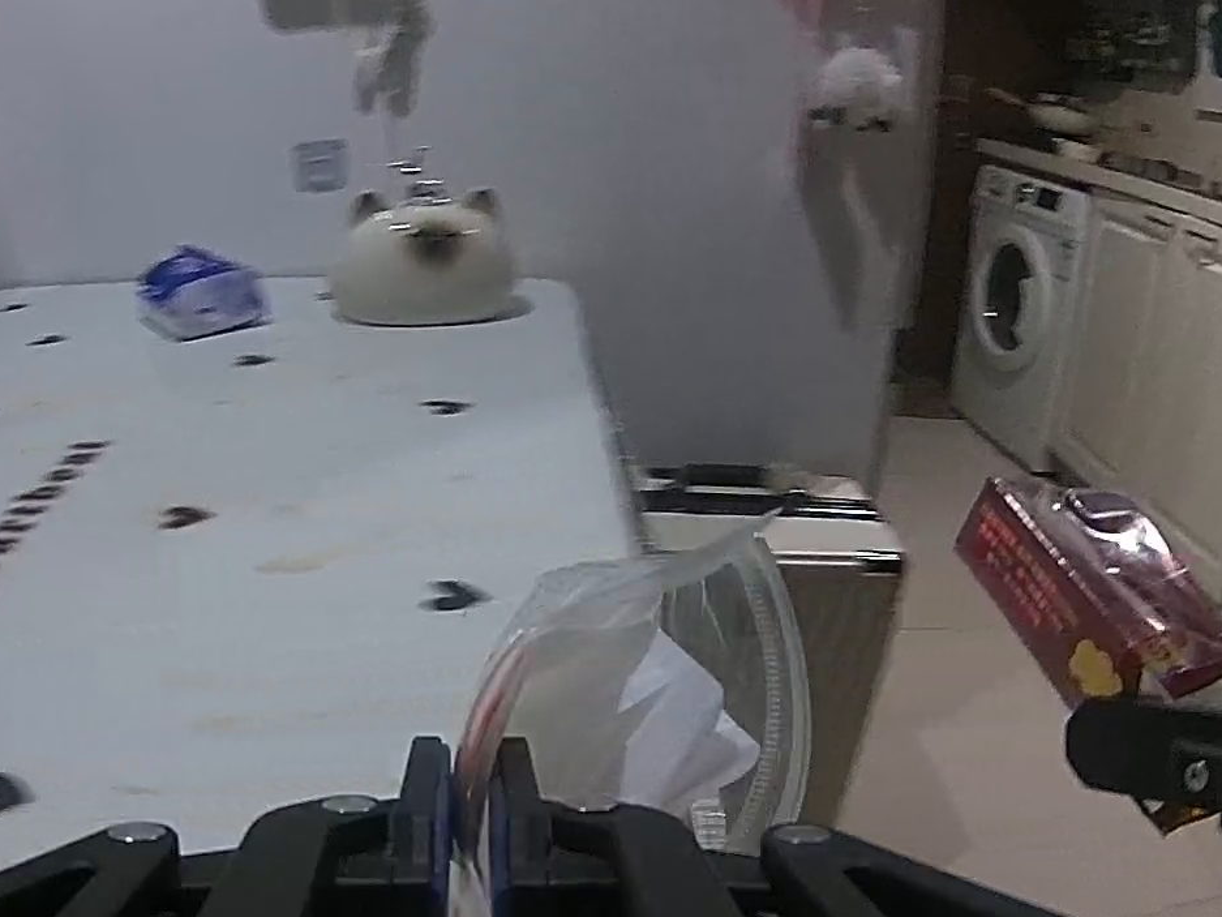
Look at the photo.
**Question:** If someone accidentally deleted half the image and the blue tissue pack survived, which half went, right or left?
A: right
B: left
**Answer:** A

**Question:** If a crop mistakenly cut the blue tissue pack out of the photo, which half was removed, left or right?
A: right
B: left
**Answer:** B

